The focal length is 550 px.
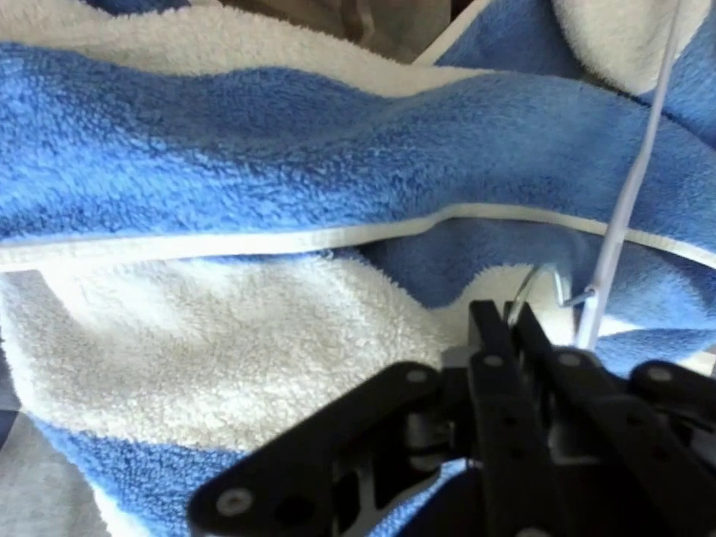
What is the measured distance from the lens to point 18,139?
164 millimetres

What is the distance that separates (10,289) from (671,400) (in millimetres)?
193

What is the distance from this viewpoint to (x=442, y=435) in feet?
0.40

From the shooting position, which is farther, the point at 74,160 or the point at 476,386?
the point at 74,160

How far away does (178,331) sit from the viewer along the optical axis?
17.6 centimetres

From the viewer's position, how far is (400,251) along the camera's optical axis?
0.611ft

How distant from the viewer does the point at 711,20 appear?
27.6cm

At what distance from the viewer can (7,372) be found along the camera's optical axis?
9.80 inches

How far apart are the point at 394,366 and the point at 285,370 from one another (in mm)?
54

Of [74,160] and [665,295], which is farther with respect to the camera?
[665,295]

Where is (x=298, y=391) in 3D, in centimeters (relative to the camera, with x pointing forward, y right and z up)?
(16.4, -1.7, -3.6)

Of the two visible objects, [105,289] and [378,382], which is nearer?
[378,382]

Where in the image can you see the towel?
(257, 168)

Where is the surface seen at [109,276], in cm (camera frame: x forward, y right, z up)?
(18.2, -7.9, -0.3)

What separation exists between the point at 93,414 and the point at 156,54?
4.57 inches

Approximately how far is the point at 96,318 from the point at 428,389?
0.387ft

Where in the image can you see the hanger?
(621,213)

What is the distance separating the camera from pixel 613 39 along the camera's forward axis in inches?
10.41

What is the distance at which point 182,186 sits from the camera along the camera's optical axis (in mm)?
164
